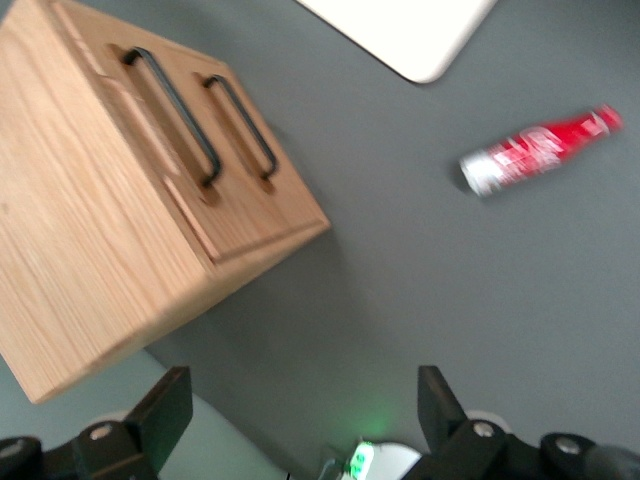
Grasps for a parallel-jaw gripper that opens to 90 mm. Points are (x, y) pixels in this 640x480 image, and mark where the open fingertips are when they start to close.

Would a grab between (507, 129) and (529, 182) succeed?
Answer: Yes

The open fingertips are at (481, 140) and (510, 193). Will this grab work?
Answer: Yes

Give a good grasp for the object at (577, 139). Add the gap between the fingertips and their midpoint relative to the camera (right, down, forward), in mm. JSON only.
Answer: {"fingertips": [[516, 130], [528, 179]], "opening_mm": 71, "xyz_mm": [277, -120, 536]}

